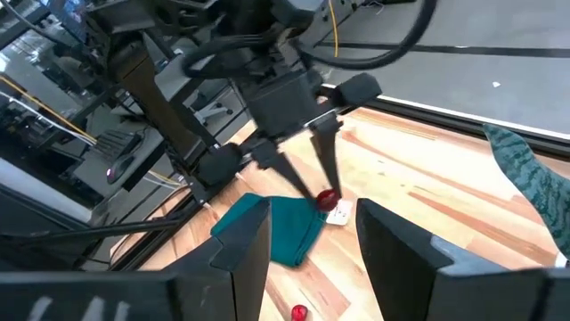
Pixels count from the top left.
The straight-line distance between the gripper tips and the dark green cloth @ (297,221) is 42 cm.
Along the camera's viewing axis, the small white tag @ (339,215) is 49 cm out.
Relative to the jaws, the side-to-side position of the small white tag @ (339,215) is 7 cm right.
